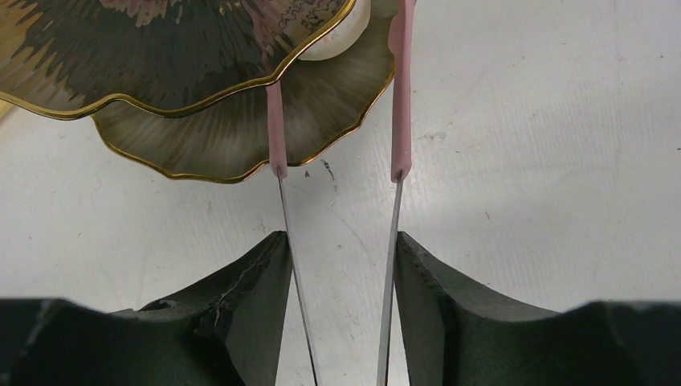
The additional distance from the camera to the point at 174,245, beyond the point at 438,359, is 7.5 inches.
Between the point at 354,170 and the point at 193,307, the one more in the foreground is the point at 193,307.
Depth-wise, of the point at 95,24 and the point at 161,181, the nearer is the point at 95,24.
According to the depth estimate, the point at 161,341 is 1.8 inches from the camera.
